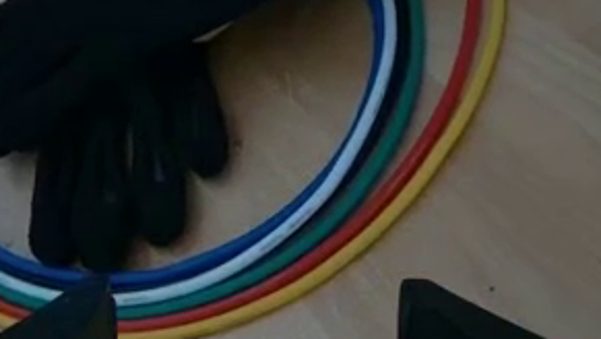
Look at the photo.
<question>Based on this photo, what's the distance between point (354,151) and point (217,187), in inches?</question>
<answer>Around 2.1 in.</answer>
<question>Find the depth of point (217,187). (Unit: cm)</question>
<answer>Around 25.1 cm.</answer>
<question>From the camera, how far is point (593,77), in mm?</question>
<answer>Around 243 mm.</answer>
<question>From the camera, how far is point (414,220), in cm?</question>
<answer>Around 22.8 cm.</answer>
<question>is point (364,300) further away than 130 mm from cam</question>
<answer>Yep.</answer>
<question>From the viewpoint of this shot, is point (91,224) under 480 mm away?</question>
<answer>Yep.</answer>
